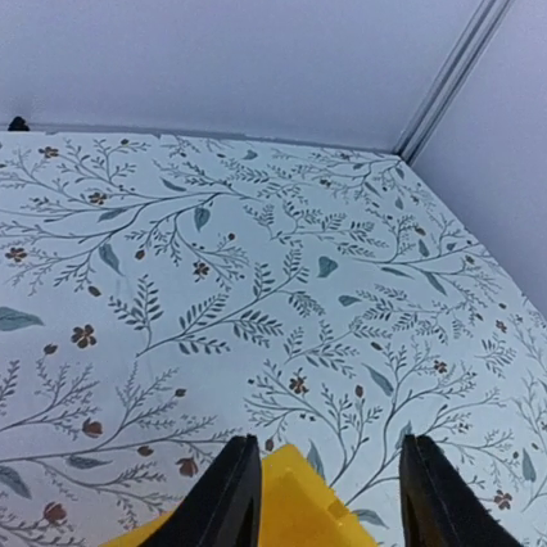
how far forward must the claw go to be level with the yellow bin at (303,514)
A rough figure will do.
3cm ahead.
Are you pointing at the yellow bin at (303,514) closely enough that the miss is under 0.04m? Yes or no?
No.
